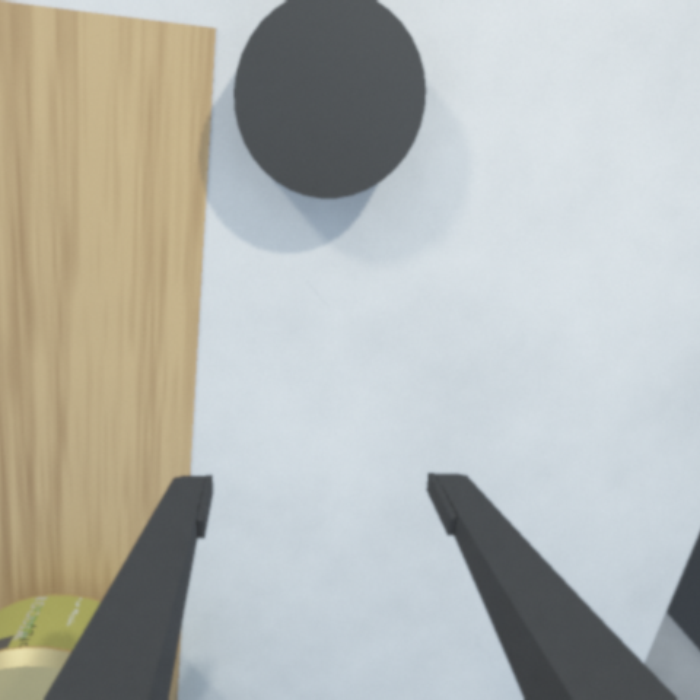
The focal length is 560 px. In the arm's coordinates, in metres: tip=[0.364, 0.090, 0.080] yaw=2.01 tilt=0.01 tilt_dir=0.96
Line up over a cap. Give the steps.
Cap: pixel (330, 95)
Where the gripper would land: (300, 353)
Gap right in the picture ≈ 0.006 m
Gap up in the picture ≈ 0.084 m
Picture right, in the arm's axes = (cos(yaw), sin(yaw)) = (cos(2.01), sin(2.01)) = (-0.425, 0.905)
Picture up, in the arm's axes = (-sin(yaw), cos(yaw)) = (-0.905, -0.425)
Move = gap right × picture right + gap up × picture up = 0.006 × (-0.425, 0.905) + 0.084 × (-0.905, -0.425) = (-0.079, -0.030) m
New position = tip + move = (0.364, 0.090) + (-0.079, -0.030) = (0.285, 0.060) m
Length of the move = √((-0.079)² + (-0.030)²) = 0.085 m
Lined up already (within 0.02 m)? 0.085 ≥ 0.02, so no
